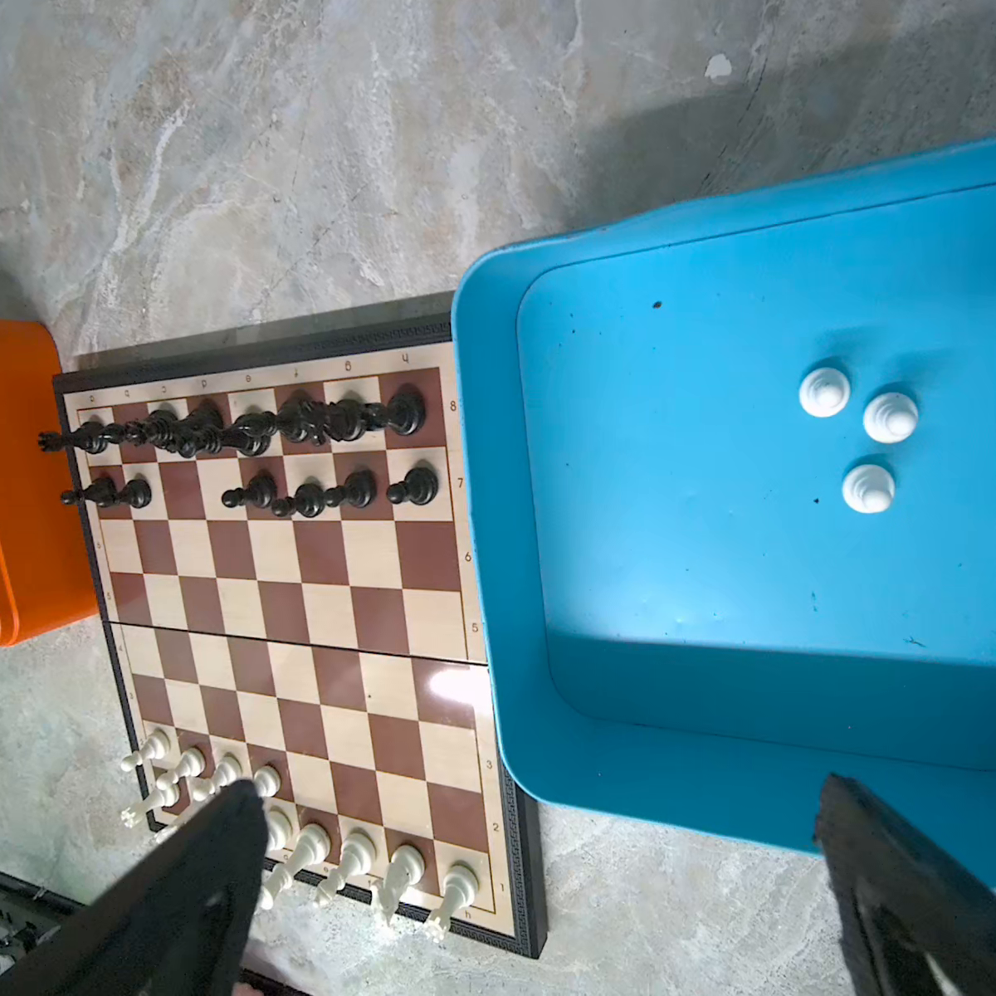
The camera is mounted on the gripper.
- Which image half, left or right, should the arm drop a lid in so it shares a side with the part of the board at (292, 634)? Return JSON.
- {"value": "left"}
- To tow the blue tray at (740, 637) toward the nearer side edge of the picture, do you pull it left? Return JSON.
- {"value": "no"}
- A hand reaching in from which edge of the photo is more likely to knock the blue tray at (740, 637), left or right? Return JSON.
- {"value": "right"}
